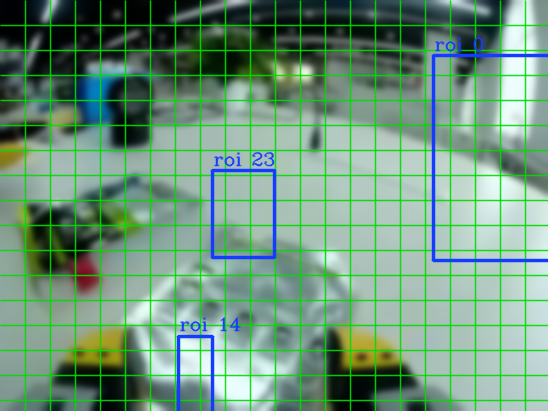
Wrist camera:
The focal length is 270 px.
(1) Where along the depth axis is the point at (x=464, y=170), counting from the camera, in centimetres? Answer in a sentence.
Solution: The point at (x=464, y=170) is at a depth of 55.4 centimeters.
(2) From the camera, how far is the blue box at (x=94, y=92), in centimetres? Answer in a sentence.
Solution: By my estimate, the blue box at (x=94, y=92) is 58.1 centimeters from the camera.
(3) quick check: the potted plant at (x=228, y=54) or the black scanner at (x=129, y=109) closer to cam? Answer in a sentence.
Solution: Looking at the potted plant at (x=228, y=54) and the black scanner at (x=129, y=109), what sits nearer the lens is the black scanner.
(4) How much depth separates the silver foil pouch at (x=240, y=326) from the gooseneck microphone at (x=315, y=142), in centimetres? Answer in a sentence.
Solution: From the camera, the gooseneck microphone at (x=315, y=142) is more distant than the silver foil pouch at (x=240, y=326) by 34.5 centimeters.
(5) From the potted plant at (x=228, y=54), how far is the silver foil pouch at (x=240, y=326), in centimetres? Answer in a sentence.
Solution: A string stretched from the potted plant at (x=228, y=54) to the silver foil pouch at (x=240, y=326) would measure 85.7 centimeters.
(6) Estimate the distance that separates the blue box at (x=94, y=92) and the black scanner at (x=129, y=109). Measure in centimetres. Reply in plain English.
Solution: Straight-line distance, the blue box at (x=94, y=92) to the black scanner at (x=129, y=109): 34.0 centimeters.
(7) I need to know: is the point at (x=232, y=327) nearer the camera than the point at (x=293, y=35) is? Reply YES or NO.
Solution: YES
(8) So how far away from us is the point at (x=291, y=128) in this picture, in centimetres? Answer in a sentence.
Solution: The point at (x=291, y=128) appears at a camera distance of 66.7 centimeters.
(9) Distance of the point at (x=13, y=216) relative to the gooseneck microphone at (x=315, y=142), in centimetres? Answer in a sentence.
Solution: The gooseneck microphone at (x=315, y=142) and the point at (x=13, y=216) are 48.2 centimeters apart.
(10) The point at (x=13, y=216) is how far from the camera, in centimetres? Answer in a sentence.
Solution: By my estimate, the point at (x=13, y=216) is 18.7 centimeters from the camera.
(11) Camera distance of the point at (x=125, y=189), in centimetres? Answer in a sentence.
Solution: Seen from the camera, the point at (x=125, y=189) lies at a depth of 24.0 centimeters.
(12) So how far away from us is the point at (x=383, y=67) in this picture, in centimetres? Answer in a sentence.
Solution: In this image, the depth of the point at (x=383, y=67) is roughly 491.5 centimeters.
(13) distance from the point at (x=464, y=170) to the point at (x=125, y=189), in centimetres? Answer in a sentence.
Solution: As the crow flies, the point at (x=464, y=170) to the point at (x=125, y=189) is 71.9 centimeters.
